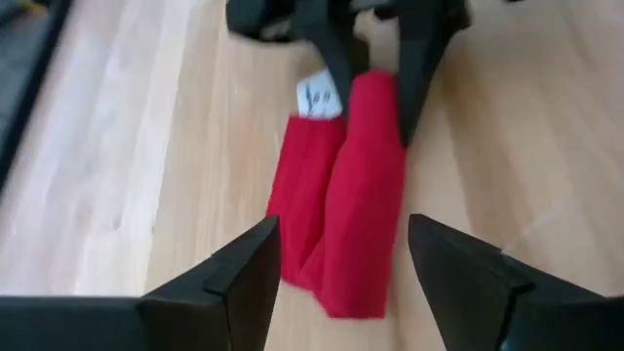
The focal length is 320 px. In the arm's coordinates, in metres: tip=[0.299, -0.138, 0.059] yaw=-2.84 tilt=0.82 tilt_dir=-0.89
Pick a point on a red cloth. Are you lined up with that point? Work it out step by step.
Red cloth: pixel (341, 267)
Spot straight below the gripper: (381, 260)
Error right in the picture ≈ -0.019 m
Error up in the picture ≈ -0.004 m
Picture right, in the arm's axes = (cos(yaw), sin(yaw)) = (cos(-2.84), sin(-2.84)) = (-0.955, -0.297)
Picture up, in the arm's axes = (-sin(yaw), cos(yaw)) = (0.297, -0.955)
Move = error right * picture right + error up * picture up = -0.019 * (-0.955, -0.297) + (-0.004) * (0.297, -0.955) = (0.017, 0.009) m
Goal = tip + move = (0.299, -0.138) + (0.017, 0.009) = (0.316, -0.129) m
Length of the move = sqrt(0.017^2 + 0.009^2) = 0.019 m
Lined up (within 0.02 m)? 0.019 < 0.02, so yes
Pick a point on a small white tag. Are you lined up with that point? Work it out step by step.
Small white tag: pixel (317, 94)
Spot straight below the gripper: (381, 260)
Error right in the picture ≈ -0.039 m
Error up in the picture ≈ 0.125 m
Picture right, in the arm's axes = (cos(yaw), sin(yaw)) = (cos(-2.84), sin(-2.84)) = (-0.955, -0.297)
Picture up, in the arm's axes = (-sin(yaw), cos(yaw)) = (0.297, -0.955)
Move = error right * picture right + error up * picture up = -0.039 * (-0.955, -0.297) + 0.125 * (0.297, -0.955) = (0.074, -0.108) m
Goal = tip + move = (0.299, -0.138) + (0.074, -0.108) = (0.373, -0.246) m
Length of the move = sqrt(0.074^2 + (-0.108)^2) = 0.131 m
Lined up (within 0.02 m)? 0.131 >= 0.02, so no
